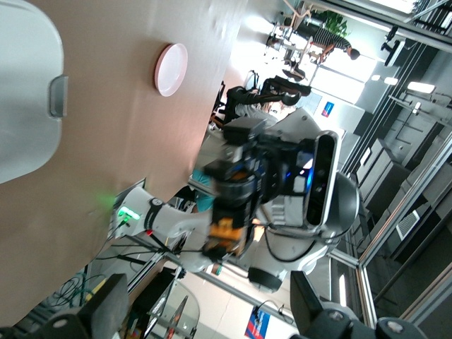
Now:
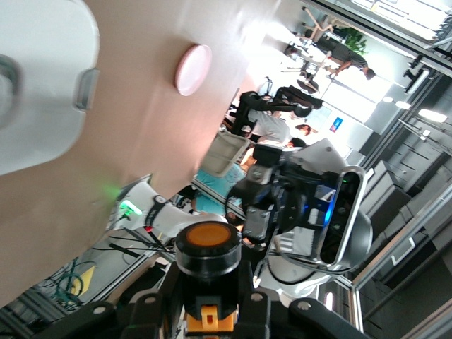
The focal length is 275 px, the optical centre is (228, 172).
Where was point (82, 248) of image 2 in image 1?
[85, 259]
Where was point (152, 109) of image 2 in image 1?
[136, 113]
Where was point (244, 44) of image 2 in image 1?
[221, 39]
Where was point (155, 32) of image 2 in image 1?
[126, 36]
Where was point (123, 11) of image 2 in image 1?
[90, 18]
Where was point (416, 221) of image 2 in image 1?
[413, 191]
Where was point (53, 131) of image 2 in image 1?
[31, 141]
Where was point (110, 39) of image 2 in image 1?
[80, 47]
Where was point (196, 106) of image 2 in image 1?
[181, 106]
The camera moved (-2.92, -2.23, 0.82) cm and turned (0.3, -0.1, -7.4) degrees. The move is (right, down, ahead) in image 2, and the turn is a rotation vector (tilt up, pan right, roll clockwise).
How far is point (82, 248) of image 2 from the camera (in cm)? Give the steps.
In image 1: (85, 259)
Lens distortion: small
With the camera's turn undone = (85, 259) rotated by (-0.3, 0.1, 7.4) degrees = (75, 241)
Disparity in x = 75 - 82 = -7 px, too small to triangulate
Estimated depth ≈ 100.5 cm
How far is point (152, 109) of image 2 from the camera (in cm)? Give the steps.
In image 1: (136, 113)
Lens distortion: small
With the camera's turn undone = (136, 113) rotated by (-0.3, 0.1, 7.4) degrees = (145, 103)
Disparity in x = 145 - 152 = -7 px, too small to triangulate
Estimated depth ≈ 91.4 cm
